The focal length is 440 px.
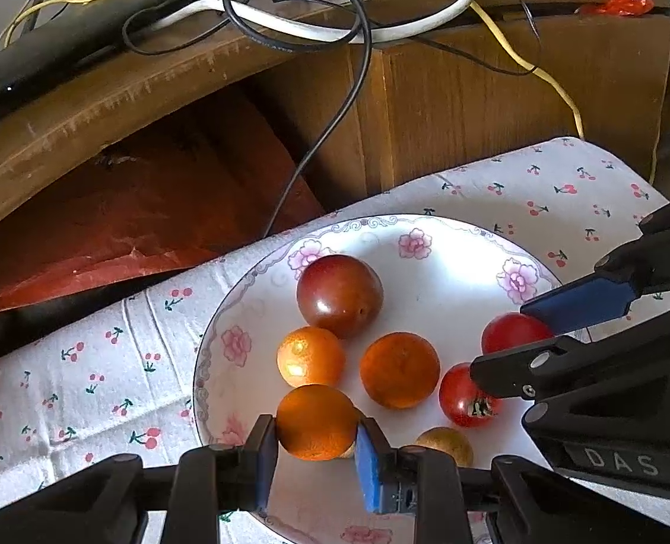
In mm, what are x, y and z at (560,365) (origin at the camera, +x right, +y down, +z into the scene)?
(62, 24, 107)

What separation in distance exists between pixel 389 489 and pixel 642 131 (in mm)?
537

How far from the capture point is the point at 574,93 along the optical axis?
1.081ft

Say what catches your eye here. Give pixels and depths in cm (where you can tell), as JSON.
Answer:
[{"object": "dark red round fruit", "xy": [338, 293], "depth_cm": 20.6}, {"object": "red tomato", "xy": [466, 396], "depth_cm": 17.0}, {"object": "wooden desk", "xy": [73, 131], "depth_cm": 16.1}, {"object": "small brownish fruit", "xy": [443, 444]}, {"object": "white flowered plate", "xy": [454, 267], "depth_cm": 23.9}]

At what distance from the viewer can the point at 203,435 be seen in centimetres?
16.7

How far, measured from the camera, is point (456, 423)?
0.184 metres

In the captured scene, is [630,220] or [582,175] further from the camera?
[582,175]

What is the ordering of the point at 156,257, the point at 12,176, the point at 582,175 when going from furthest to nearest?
the point at 582,175 > the point at 156,257 > the point at 12,176

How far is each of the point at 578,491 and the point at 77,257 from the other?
284 mm

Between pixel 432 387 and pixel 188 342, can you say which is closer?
pixel 432 387

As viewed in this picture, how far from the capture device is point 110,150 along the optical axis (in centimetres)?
29.7

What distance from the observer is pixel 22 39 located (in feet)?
0.888

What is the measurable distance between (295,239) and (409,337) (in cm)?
10.9

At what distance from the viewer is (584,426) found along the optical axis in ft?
0.256

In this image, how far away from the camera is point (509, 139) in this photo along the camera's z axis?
0.327 metres

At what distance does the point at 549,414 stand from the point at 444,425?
10.1cm

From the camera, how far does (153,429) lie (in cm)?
20.4

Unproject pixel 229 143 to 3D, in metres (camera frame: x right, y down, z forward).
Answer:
(-0.096, -0.121, 0.394)
